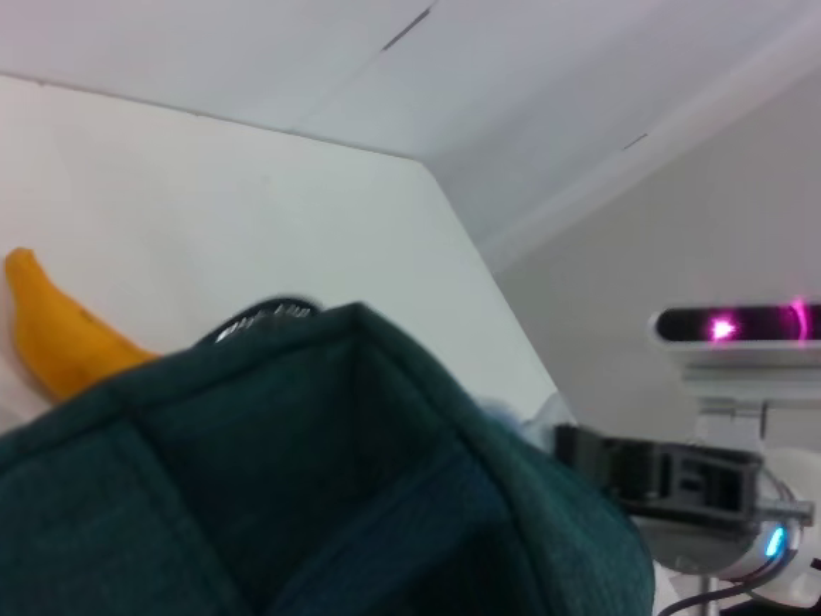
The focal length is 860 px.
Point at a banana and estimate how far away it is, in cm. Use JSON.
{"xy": [71, 350], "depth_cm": 34.7}
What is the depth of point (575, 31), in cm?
72.7
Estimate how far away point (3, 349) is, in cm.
35.3
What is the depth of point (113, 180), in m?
0.468
